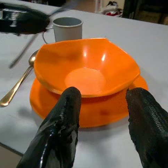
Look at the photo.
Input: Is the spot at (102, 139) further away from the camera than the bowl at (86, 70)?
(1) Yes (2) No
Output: 2
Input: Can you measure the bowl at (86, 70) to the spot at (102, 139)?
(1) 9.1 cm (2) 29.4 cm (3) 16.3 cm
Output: 3
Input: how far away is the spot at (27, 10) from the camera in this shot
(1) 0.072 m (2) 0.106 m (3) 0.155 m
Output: 3
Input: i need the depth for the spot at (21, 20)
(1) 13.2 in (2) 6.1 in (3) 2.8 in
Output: 2
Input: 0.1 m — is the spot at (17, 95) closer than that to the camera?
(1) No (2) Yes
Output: 1
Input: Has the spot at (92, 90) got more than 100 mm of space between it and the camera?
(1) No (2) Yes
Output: 2
